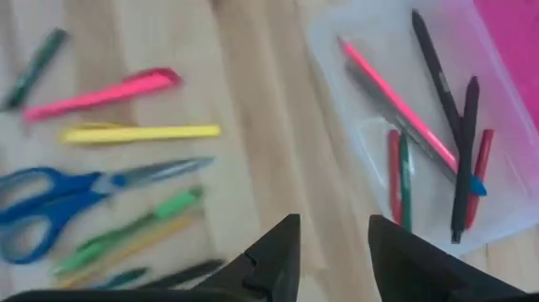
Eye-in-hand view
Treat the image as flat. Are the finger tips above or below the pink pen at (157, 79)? Below.
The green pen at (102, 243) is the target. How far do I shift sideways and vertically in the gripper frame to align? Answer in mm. Left 180 millimeters; down 88 millimeters.
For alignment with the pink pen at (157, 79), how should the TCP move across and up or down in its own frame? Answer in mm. Left 142 millimeters; up 38 millimeters.
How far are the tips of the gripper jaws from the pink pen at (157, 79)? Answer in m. 0.239 meters.
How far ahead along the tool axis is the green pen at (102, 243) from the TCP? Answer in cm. 12.3 centimeters.
